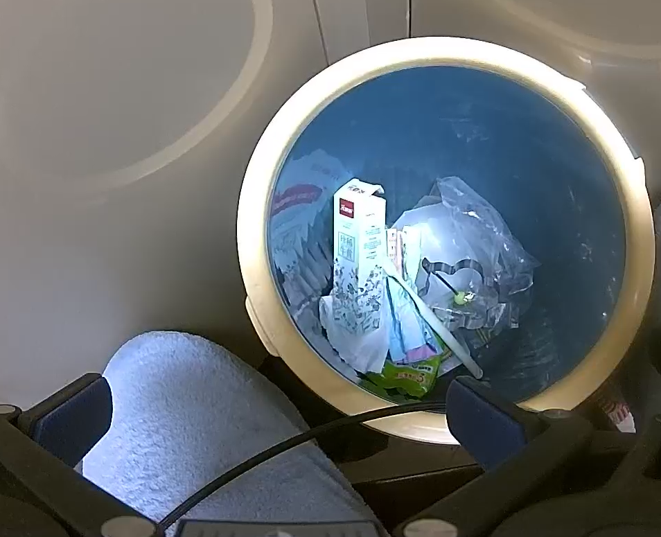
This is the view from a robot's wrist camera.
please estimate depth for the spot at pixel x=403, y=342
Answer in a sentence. The depth is 0.390m.
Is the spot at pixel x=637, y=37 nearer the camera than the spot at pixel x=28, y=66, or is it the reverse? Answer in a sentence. The spot at pixel x=28, y=66 is closer to the camera.
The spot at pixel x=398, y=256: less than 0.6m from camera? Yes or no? yes
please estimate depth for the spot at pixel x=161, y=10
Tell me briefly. Roughly 0.212m.
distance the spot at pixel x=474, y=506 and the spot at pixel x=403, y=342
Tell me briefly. About 0.326m apart.
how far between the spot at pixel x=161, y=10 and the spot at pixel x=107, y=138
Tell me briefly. Straight line: 0.067m.
